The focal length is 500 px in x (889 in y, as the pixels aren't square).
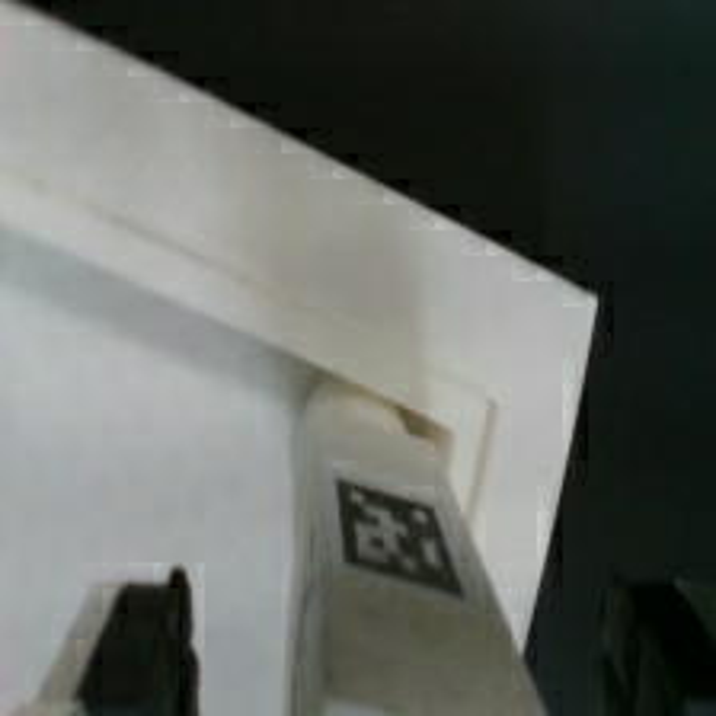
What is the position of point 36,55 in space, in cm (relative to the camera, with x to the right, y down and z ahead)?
(-6.6, -3.3, 10.1)

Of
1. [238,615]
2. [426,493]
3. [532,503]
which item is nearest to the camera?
[426,493]

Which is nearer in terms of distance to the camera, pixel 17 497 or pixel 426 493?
pixel 426 493

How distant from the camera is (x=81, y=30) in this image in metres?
0.13

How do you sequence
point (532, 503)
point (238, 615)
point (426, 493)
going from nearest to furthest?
point (426, 493)
point (532, 503)
point (238, 615)

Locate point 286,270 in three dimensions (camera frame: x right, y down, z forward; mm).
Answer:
(-17, -10, 112)

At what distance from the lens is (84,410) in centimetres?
13.7

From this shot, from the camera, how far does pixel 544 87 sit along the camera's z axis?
0.14 metres

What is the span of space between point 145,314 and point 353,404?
5.8cm

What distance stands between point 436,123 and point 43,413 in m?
0.12

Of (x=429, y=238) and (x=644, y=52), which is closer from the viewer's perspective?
(x=429, y=238)

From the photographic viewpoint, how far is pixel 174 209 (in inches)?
4.25

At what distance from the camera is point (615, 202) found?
0.489 ft

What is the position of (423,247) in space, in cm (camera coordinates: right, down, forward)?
(1.4, -1.3, 11.5)

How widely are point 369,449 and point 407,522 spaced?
22 millimetres

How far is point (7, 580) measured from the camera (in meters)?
0.14

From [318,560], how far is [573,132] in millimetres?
109

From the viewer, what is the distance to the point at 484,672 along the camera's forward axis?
68 millimetres

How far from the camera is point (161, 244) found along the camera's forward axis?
109mm

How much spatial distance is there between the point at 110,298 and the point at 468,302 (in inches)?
3.66

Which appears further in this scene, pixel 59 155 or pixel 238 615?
pixel 238 615

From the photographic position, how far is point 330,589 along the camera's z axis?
2.86 inches

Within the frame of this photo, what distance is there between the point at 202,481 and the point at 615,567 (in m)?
0.13
